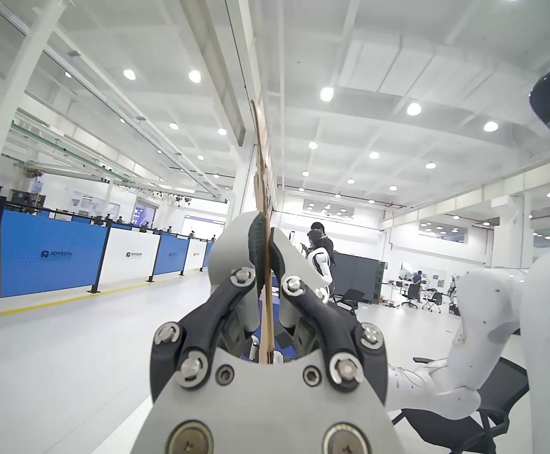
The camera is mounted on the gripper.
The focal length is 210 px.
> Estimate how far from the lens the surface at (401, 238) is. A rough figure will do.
645cm.
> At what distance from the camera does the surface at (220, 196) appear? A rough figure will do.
662cm.
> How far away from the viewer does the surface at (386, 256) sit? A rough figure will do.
643cm.
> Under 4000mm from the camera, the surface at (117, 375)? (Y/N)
Y.
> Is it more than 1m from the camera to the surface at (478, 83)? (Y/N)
Y.
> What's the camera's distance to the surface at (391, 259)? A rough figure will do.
638cm.
